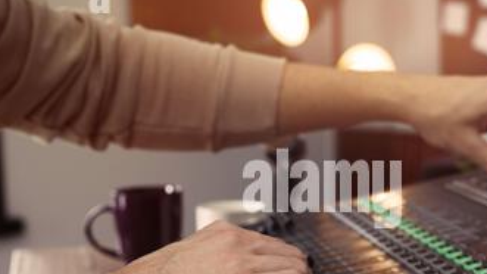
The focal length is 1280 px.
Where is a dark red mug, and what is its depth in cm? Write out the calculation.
Pixel: (140, 220)
Edge pixels: (89, 240), (181, 205)
Size in the image = √((181 - 89)² + (240 - 205)²) = 98 px
Physical size ≈ 13.8 cm
Distance from the camera = focal length · physical size / size in the image = 1280 · 13.8 / 98 = 180.2 cm
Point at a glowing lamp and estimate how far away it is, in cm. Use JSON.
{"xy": [286, 16], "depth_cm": 231.7}
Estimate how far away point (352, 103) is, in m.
1.72
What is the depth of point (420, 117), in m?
1.68
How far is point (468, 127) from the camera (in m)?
1.64
